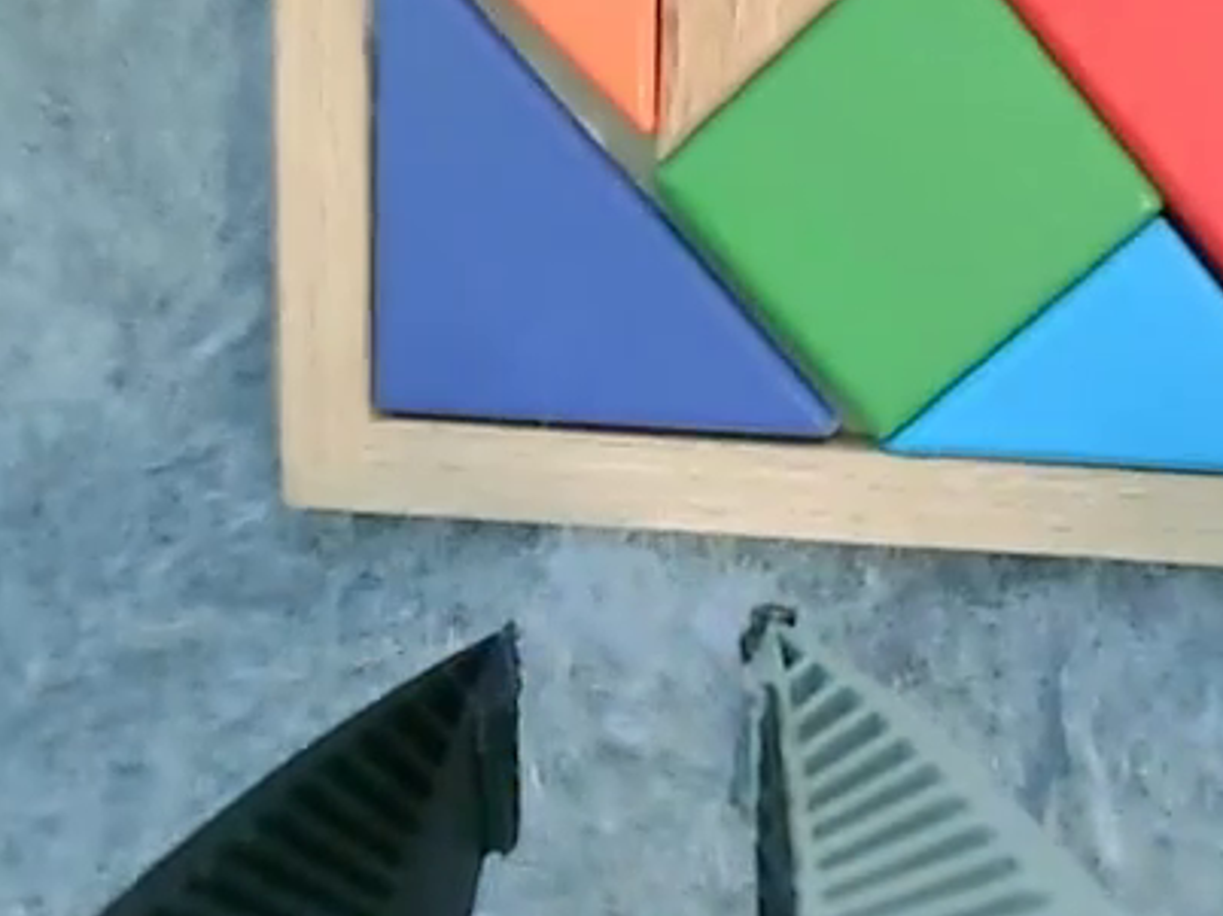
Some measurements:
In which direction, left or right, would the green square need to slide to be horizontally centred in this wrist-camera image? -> left
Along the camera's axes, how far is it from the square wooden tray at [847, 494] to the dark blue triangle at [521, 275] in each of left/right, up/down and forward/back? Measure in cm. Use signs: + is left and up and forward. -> [3.3, 2.2, -0.4]
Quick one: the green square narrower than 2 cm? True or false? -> False.
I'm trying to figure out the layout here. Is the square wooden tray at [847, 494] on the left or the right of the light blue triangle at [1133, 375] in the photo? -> left
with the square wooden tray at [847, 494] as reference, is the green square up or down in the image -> up
